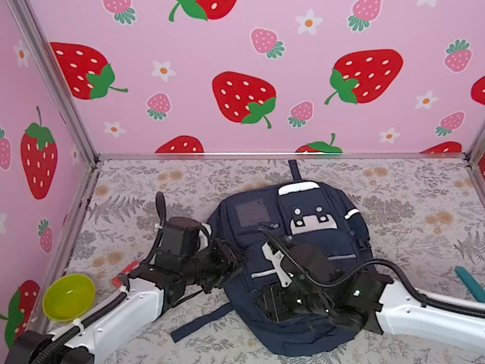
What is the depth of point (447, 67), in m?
1.06
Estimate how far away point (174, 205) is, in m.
1.12
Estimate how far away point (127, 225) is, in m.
1.08
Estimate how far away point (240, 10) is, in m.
0.94
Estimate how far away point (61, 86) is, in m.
1.05
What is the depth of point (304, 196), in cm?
106.8
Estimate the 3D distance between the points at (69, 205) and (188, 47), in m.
0.58
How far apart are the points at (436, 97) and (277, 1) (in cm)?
52.6
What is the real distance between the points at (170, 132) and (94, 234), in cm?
36.9
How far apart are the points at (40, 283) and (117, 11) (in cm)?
69.2
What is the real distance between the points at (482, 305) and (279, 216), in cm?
57.9
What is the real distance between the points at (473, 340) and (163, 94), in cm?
94.0
